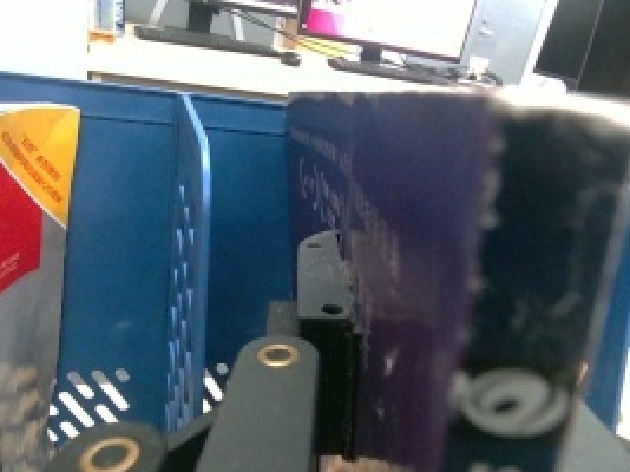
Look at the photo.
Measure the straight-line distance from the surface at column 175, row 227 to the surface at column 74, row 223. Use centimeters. Approximately 4.3 centimeters
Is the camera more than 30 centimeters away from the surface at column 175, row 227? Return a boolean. False
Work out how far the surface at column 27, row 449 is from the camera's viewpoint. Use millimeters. Approximately 218 millimeters
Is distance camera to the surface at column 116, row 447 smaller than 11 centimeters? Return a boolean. True
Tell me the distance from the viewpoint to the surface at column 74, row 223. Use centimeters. Approximately 20.7 centimeters
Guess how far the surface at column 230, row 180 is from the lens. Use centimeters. Approximately 22.1 centimeters
